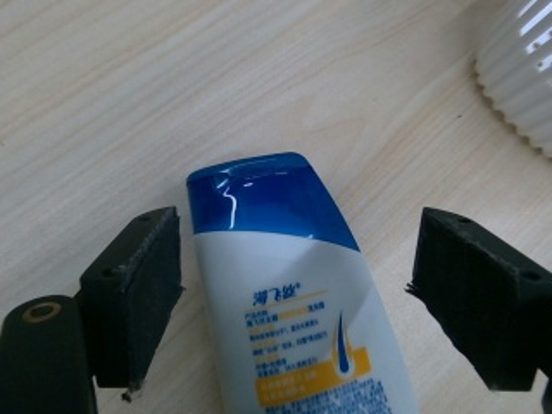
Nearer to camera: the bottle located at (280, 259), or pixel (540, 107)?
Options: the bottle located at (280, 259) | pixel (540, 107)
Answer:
the bottle located at (280, 259)
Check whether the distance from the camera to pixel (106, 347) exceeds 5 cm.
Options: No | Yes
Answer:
Yes
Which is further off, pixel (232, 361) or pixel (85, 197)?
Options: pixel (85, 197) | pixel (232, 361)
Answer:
pixel (85, 197)
